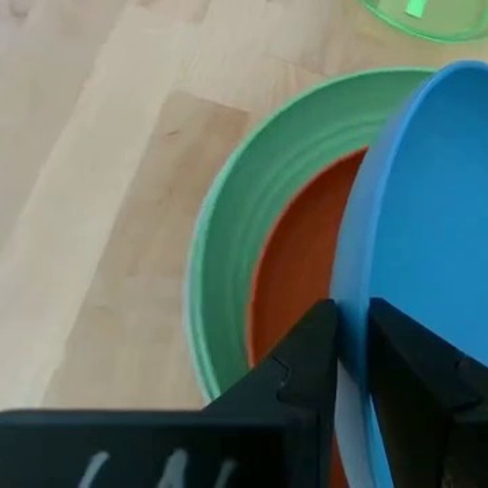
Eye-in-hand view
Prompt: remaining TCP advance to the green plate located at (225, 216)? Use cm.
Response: 9.9

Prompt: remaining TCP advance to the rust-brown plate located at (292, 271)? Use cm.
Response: 10.1

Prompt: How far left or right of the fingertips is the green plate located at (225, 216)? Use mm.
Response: left: 48

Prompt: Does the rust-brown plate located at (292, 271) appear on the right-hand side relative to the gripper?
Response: no

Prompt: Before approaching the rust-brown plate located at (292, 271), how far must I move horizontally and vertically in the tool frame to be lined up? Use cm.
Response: left: 1.8; down: 2.8

